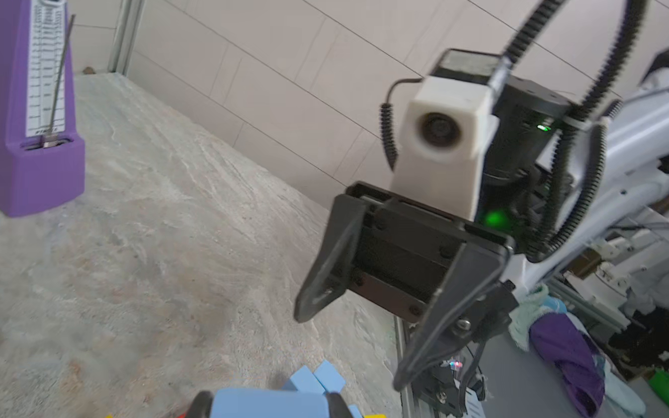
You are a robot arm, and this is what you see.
Operator: Determine whether pixel (x=185, y=158) or pixel (x=450, y=138) is closer to the camera. Reply in plain English.
Robot: That would be pixel (x=450, y=138).
Operator: Which is farther out, pixel (x=65, y=111) or pixel (x=339, y=258)? Reply in plain English.
Robot: Pixel (x=65, y=111) is the farther one.
Operator: distance camera pixel (x=19, y=95)
Reply in plain English.
Robot: I'd say 0.253 metres.
Operator: What is the distance between pixel (x=185, y=158) and pixel (x=483, y=136), measured point to point? Reply in plain English.
Robot: Approximately 0.503 metres.
